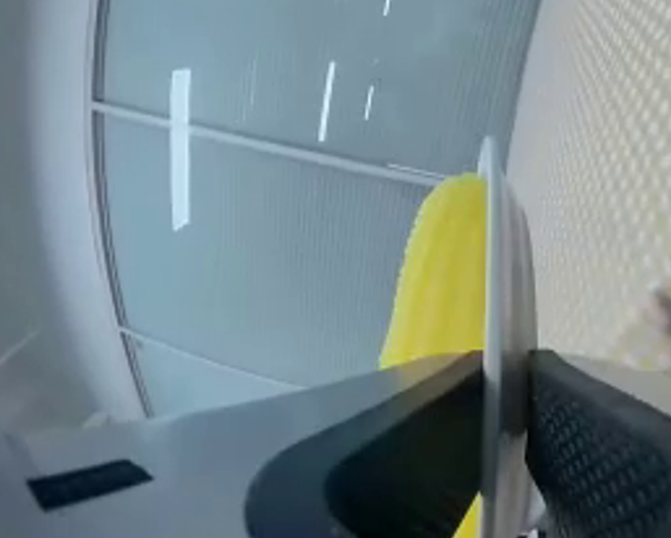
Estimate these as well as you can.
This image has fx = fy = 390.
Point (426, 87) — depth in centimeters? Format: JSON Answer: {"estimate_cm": 111.0}
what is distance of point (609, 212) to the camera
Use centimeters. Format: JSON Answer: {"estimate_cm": 27.9}
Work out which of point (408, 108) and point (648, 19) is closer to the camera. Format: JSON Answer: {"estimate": "point (648, 19)"}
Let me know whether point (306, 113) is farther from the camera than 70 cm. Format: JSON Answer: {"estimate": true}
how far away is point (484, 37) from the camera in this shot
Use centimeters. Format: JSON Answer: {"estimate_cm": 97.7}
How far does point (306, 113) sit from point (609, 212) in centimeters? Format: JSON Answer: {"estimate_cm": 115.2}
